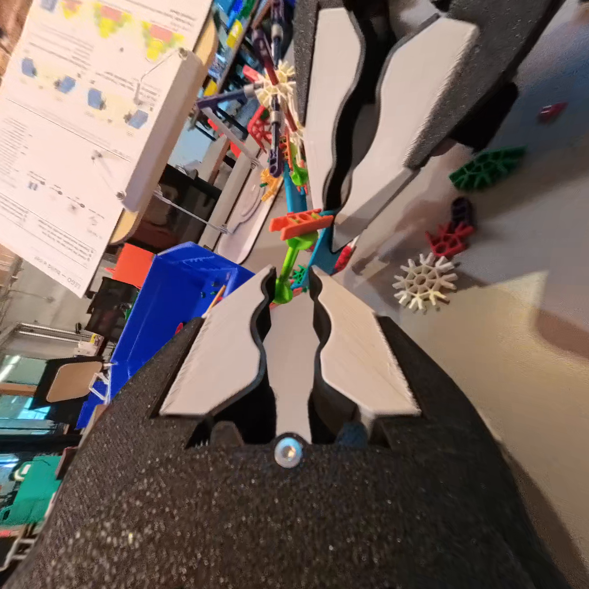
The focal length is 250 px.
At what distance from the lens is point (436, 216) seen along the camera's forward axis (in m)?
0.170

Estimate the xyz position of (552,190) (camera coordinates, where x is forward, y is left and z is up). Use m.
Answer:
(0.126, -0.131, 0.053)

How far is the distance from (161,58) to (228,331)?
43.2 cm

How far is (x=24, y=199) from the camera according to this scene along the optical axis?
1.217 ft

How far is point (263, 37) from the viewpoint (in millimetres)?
171

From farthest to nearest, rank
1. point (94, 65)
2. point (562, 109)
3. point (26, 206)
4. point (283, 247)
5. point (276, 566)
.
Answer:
point (26, 206), point (94, 65), point (283, 247), point (562, 109), point (276, 566)

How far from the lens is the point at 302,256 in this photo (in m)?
0.278

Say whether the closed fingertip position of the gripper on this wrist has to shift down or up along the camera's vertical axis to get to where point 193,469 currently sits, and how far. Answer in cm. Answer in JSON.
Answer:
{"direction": "down", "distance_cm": 5.0}

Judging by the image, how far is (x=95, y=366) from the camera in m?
1.792

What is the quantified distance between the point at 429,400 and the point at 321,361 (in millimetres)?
30

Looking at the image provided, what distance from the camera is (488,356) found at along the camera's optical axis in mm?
122

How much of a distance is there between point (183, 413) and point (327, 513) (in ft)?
0.130

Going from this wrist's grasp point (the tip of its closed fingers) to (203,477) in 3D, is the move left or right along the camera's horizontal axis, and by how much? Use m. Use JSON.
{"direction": "left", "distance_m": 0.018}

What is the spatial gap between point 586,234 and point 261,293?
0.148 m

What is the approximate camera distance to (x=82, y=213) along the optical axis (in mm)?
352

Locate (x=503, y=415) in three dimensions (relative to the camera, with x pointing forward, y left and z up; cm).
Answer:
(11.1, -9.4, -5.4)

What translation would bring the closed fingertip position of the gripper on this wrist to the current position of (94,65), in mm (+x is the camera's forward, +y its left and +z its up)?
(194, 280, 305)

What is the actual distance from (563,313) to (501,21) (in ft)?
0.363

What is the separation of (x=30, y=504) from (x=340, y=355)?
341.1cm

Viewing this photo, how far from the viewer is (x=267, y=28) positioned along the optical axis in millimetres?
3326

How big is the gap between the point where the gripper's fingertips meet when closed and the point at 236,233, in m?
0.339

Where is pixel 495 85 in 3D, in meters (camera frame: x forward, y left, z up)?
(0.077, -0.063, 0.065)

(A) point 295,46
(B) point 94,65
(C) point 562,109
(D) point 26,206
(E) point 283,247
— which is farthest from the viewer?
(D) point 26,206

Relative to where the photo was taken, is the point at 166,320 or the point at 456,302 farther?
the point at 166,320

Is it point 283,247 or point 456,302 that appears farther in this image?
point 283,247

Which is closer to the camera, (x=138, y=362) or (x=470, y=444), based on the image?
(x=470, y=444)

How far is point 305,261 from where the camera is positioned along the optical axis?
271 mm
